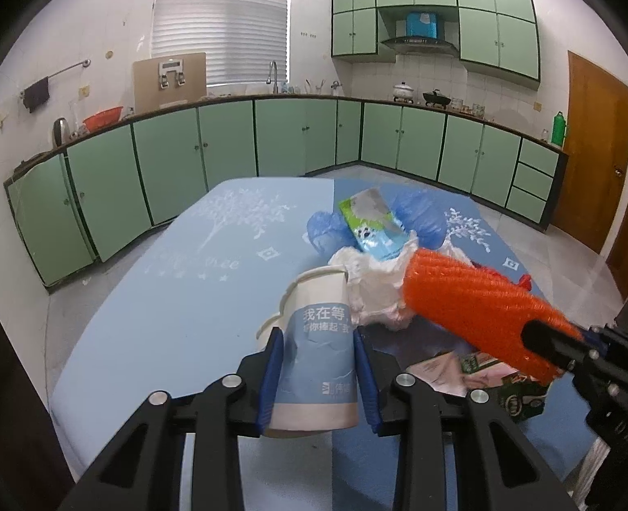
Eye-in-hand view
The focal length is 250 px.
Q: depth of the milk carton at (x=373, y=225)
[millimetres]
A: The milk carton at (x=373, y=225) sits about 245 millimetres away.
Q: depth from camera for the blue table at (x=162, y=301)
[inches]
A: That's 9.1 inches.
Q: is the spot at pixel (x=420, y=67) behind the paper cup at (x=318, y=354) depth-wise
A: Yes.
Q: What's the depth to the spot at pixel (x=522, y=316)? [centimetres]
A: 9.8 centimetres from the camera.
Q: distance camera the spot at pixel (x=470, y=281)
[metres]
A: 0.121 metres.
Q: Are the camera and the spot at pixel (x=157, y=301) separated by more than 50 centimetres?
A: No.
